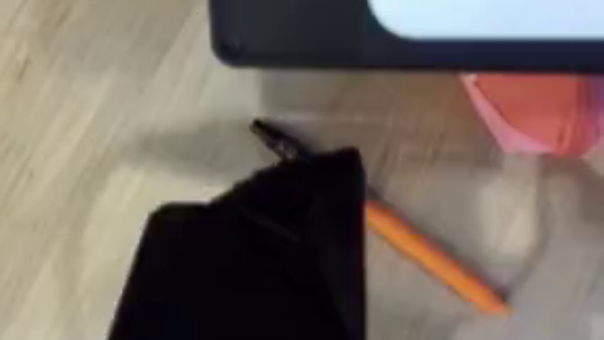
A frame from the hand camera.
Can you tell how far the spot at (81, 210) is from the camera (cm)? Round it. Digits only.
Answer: 37
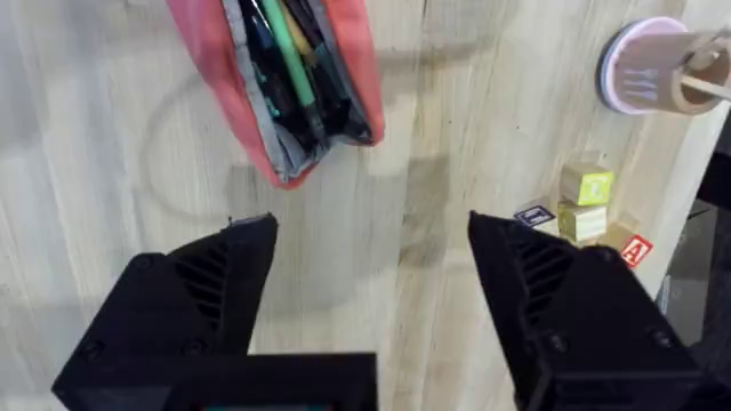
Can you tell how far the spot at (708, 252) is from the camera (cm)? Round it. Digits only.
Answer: 162
